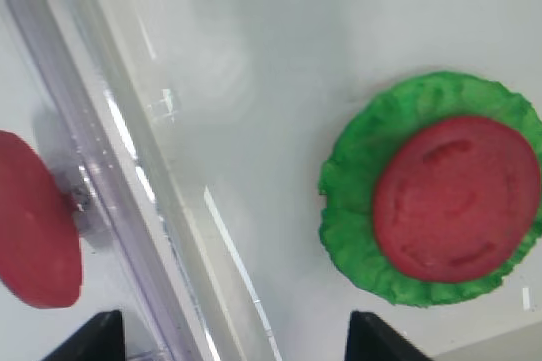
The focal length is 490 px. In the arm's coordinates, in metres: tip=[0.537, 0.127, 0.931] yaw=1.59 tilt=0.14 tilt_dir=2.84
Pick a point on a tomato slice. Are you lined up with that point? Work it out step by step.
Tomato slice: pixel (456, 200)
Where the gripper would land: (219, 204)
Offset right in the image ≈ 0.114 m
Offset up in the image ≈ 0.006 m
Image right, in the arm's axes = (cos(yaw), sin(yaw)) = (cos(1.59), sin(1.59)) = (-0.019, 1.000)
Image up, in the arm's axes = (-sin(yaw), cos(yaw)) = (-1.000, -0.019)
Move = offset right * image right + offset up * image up = 0.114 * (-0.019, 1.000) + 0.006 * (-1.000, -0.019) = (-0.008, 0.114) m
Target = tip + move = (0.537, 0.127) + (-0.008, 0.114) = (0.529, 0.241) m
Distance to move = sqrt((-0.008)^2 + 0.114^2) = 0.114 m
Lined up (within 0.02 m)? 0.114 >= 0.02, so no
